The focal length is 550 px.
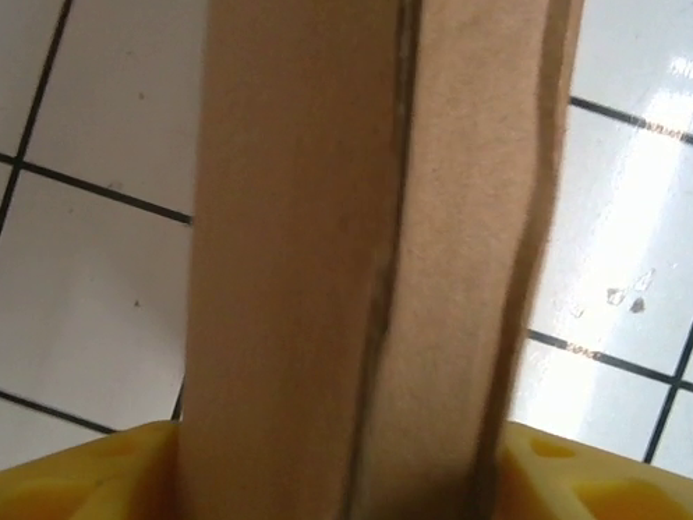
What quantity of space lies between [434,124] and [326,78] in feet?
0.049

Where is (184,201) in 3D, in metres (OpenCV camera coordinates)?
(-0.070, -0.025, 0.234)

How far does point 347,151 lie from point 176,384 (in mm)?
198

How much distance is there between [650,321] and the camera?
241mm

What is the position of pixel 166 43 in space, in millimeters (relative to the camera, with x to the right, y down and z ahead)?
(-77, -93, 231)

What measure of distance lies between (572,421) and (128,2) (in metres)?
0.263

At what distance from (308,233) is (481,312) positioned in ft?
0.083

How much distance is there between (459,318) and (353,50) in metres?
0.037

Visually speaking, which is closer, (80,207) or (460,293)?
(460,293)

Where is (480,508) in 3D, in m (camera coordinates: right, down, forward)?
(0.019, 0.035, 0.079)

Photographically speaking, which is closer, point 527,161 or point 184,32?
point 527,161

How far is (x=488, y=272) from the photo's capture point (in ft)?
0.241

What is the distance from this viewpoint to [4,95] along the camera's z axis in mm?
230

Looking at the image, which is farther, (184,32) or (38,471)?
(184,32)

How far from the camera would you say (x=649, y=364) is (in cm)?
24.2

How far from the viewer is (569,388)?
0.242 metres

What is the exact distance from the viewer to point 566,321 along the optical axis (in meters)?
0.240

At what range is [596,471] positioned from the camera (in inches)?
2.85

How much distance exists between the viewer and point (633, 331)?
0.791ft

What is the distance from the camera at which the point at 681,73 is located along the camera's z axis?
0.772 ft

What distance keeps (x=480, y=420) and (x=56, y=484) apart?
5.6cm
